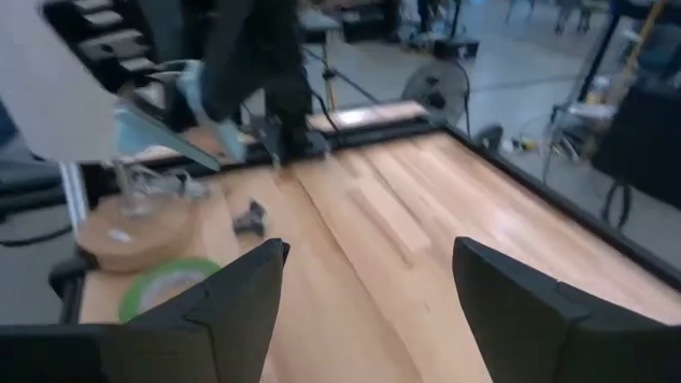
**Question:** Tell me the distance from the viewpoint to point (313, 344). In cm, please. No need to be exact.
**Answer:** 39 cm

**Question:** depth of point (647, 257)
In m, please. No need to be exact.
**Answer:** 0.51 m

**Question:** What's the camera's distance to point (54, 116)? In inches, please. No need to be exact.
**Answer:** 13 in

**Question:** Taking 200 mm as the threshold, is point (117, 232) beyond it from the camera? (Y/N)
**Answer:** Y

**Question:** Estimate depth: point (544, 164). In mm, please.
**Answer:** 2405 mm

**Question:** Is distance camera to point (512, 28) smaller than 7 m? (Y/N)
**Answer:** Y

